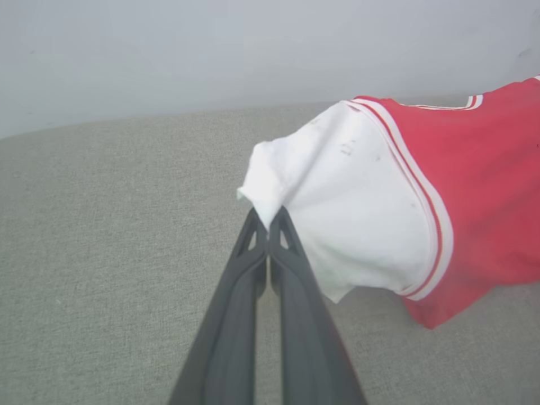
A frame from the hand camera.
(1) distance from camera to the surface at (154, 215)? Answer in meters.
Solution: 0.284 meters
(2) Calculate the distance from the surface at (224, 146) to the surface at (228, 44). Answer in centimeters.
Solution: 24.5 centimeters
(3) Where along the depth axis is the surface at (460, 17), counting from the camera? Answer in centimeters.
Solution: 52.5 centimeters
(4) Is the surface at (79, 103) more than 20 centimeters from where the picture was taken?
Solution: Yes
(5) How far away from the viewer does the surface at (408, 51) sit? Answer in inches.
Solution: 22.1 inches
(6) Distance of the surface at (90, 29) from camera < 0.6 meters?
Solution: Yes
